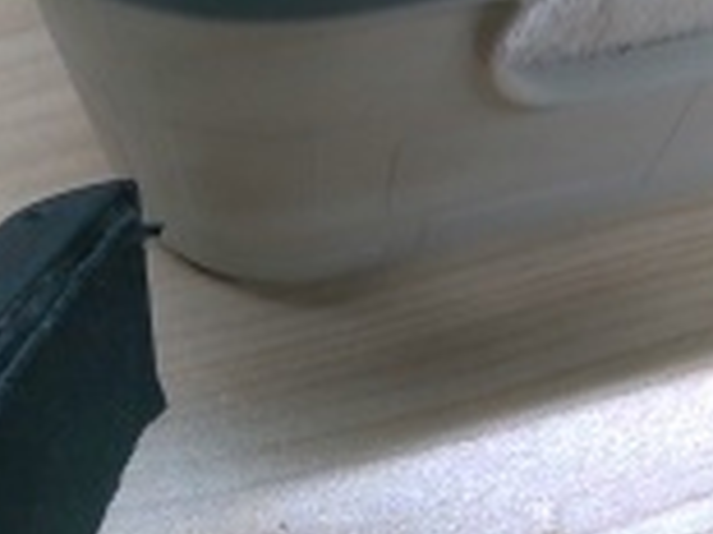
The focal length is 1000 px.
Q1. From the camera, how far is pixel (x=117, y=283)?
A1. I'd estimate 9.1cm.

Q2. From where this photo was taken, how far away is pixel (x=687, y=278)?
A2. Its depth is about 16.9cm.

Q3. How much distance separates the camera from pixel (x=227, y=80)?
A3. Estimated at 10.8cm.

